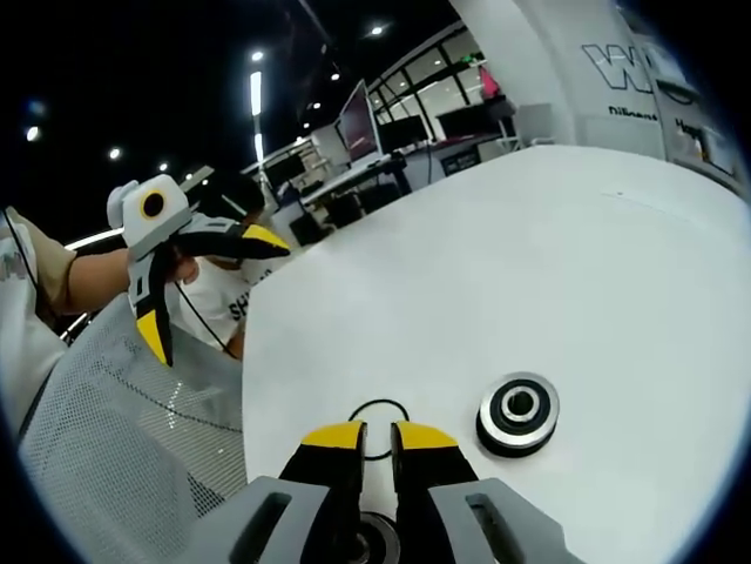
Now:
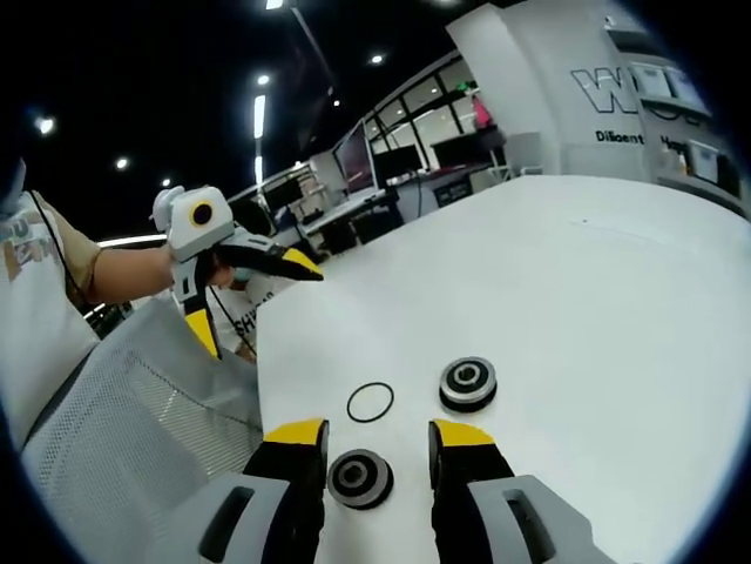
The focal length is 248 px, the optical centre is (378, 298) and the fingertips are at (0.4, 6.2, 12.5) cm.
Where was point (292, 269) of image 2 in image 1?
[257, 247]
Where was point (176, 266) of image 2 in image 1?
[132, 265]
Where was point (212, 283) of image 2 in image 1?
[176, 278]
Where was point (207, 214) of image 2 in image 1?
[158, 204]
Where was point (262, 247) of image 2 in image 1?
[221, 229]
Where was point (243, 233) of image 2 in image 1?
[201, 218]
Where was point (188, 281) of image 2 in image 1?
[142, 281]
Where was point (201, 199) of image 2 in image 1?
[151, 189]
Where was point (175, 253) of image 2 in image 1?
[130, 251]
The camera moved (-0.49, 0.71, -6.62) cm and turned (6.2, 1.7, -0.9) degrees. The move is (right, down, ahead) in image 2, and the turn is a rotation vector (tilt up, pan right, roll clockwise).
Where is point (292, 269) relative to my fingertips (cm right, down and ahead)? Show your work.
In image 1: (257, 247)
Lens distortion: too large to triangulate
Estimated depth: about 23.5 cm
Right of the camera: about -8.5 cm
Down from the camera: about -2.9 cm
Offset = (right, down, depth) - fingertips = (-8.5, -2.9, 23.5) - (0.4, 6.2, 12.5) = (-8.9, -9.1, 11.0) cm
Between the fingers? no
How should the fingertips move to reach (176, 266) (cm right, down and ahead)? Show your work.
In image 1: (132, 265)
Lens distortion: too large to triangulate
Estimated depth: about 19.6 cm
Right of the camera: about -21.2 cm
Down from the camera: about -3.4 cm
Offset = (right, down, depth) - fingertips = (-21.2, -3.4, 19.6) - (0.4, 6.2, 12.5) = (-21.6, -9.6, 7.1) cm
Between the fingers? no
